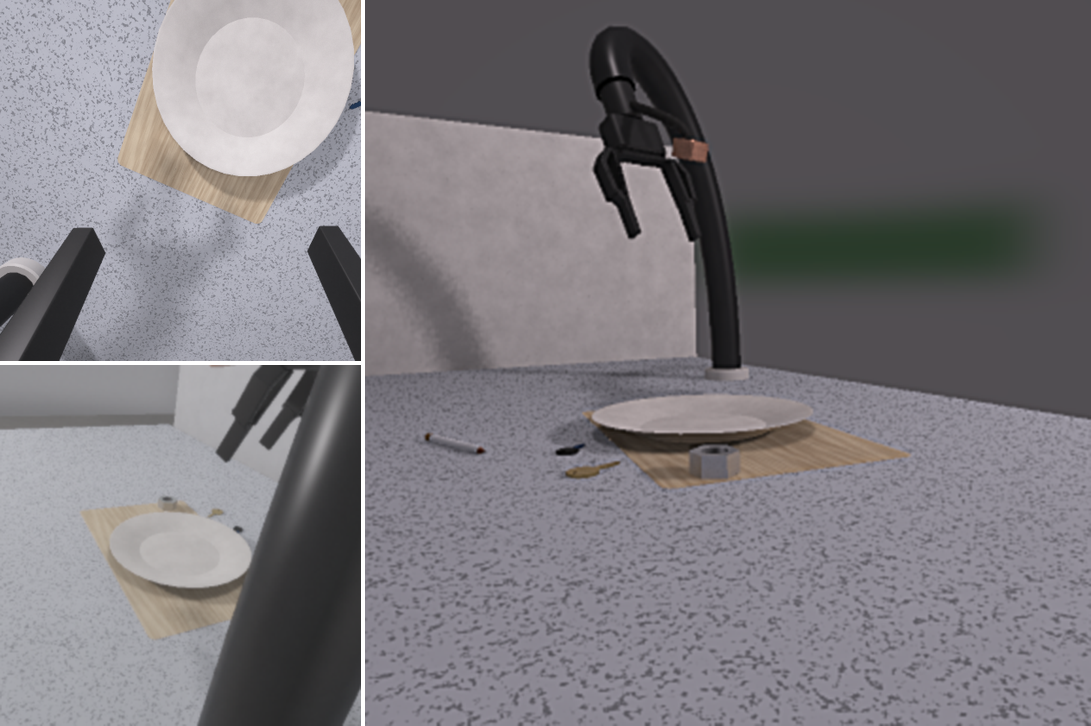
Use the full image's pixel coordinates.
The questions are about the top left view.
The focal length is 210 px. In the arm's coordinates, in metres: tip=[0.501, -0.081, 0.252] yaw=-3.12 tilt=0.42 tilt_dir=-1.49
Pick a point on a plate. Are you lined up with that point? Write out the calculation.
Plate: pixel (253, 65)
Spot straight below the gripper: (211, 168)
Offset right in the image ~ 0.058 m
Offset up in the image ~ 0.139 m
Image right, in the arm's axes = (cos(yaw), sin(yaw)) = (cos(-3.12), sin(-3.12)) = (-1.000, -0.022)
Image up, in the arm's axes = (-sin(yaw), cos(yaw)) = (0.022, -1.000)
Move = offset right * image right + offset up * image up = 0.058 * (-1.000, -0.022) + 0.139 * (0.022, -1.000) = (-0.055, -0.140) m
Goal = tip + move = (0.501, -0.081) + (-0.055, -0.140) = (0.446, -0.221) m
Length of the move = sqrt((-0.055)**2 + (-0.140)**2) = 0.150 m
Lined up (within 0.02 m)? 0.150 >= 0.02, so no
